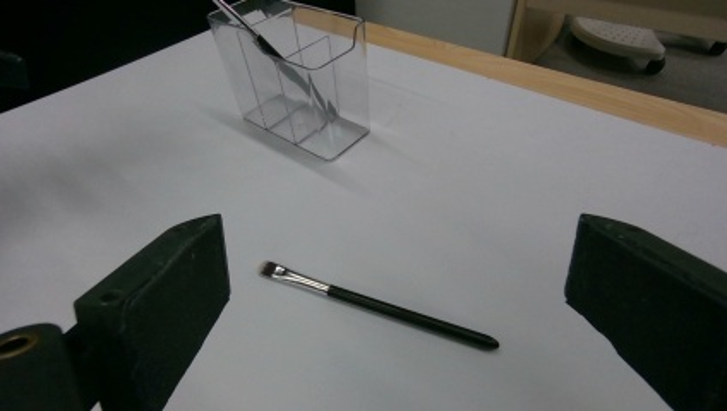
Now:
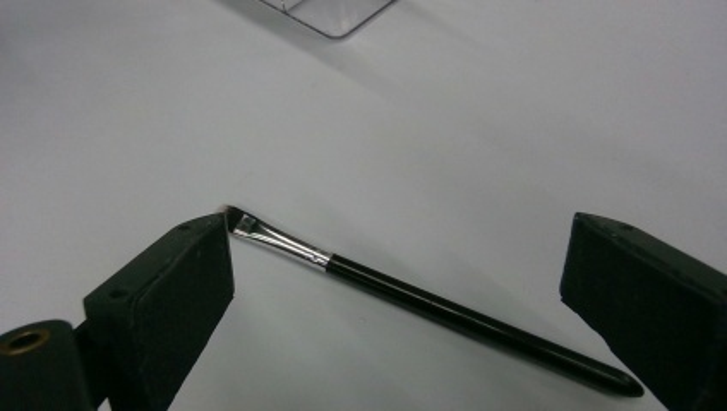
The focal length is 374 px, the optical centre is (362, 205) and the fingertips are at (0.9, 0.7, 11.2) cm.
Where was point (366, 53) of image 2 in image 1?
[348, 169]
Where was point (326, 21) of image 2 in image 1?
[322, 149]
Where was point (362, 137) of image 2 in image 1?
[347, 219]
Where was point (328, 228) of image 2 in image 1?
[340, 274]
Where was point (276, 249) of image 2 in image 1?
[296, 284]
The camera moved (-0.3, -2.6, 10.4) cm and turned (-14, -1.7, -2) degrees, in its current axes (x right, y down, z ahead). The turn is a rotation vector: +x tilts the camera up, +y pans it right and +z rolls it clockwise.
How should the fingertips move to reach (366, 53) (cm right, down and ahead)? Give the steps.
Same point in image 1: (348, 169)
Lens distortion: small, but the shift is too small to rely on once the turn is undone
Depth by eye ~ 19.5 cm
Right of the camera = (x - centre x) * depth / focal length = (366 - 362) * 19.5 / 374 = 0.2 cm
Down from the camera = (y - centre y) * depth / focal length = (53 - 205) * 19.5 / 374 = -7.9 cm
From the fingertips = (right, down, depth) - fingertips = (0.2, -7.9, 19.5) - (0.9, 0.7, 11.2) = (-0.7, -8.6, 8.3) cm
Between the fingers? no
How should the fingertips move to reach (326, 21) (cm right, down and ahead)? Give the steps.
Same point in image 1: (322, 149)
Lens distortion: small, but the shift is too small to rely on once the turn is undone
Depth by eye ~ 20.1 cm
Right of the camera = (x - centre x) * depth / focal length = (326 - 362) * 20.1 / 374 = -1.9 cm
Down from the camera = (y - centre y) * depth / focal length = (21 - 205) * 20.1 / 374 = -9.9 cm
From the fingertips = (right, down, depth) - fingertips = (-1.9, -9.9, 20.1) - (0.9, 0.7, 11.2) = (-2.8, -10.6, 8.9) cm
Between the fingers? no
